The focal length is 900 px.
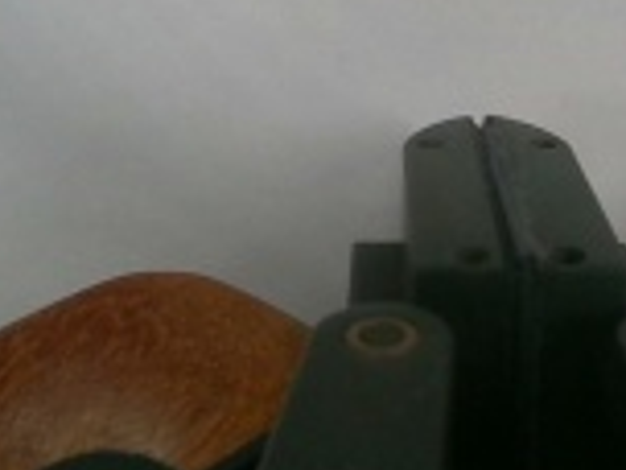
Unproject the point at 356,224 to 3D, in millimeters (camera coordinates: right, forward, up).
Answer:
(6, 124, 2)

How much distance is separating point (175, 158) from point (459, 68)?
0.041m

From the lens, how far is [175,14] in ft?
0.413

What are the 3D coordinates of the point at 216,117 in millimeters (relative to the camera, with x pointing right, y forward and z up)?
(-13, 126, 17)

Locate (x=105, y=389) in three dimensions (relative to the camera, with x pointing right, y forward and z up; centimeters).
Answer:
(-1.9, 8.9, -1.4)

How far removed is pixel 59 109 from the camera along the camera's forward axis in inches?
5.03

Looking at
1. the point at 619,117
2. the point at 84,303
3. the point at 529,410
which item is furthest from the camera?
the point at 619,117

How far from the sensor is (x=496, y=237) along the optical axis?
0.078 meters

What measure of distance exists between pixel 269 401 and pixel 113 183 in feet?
0.167

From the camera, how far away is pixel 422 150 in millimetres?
95

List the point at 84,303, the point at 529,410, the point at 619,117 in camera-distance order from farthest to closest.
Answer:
the point at 619,117 > the point at 84,303 > the point at 529,410

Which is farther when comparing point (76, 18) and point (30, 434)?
point (76, 18)

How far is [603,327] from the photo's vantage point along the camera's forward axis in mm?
74

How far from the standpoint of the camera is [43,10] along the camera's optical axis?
0.128m

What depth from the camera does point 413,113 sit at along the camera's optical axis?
0.123 m

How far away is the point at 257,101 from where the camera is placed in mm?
125

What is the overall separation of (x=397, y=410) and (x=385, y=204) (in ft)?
0.208

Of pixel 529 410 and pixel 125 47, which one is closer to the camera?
pixel 529 410

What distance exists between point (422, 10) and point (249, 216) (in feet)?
0.123

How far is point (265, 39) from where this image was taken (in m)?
0.125

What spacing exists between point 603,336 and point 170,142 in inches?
2.82

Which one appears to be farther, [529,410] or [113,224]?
[113,224]
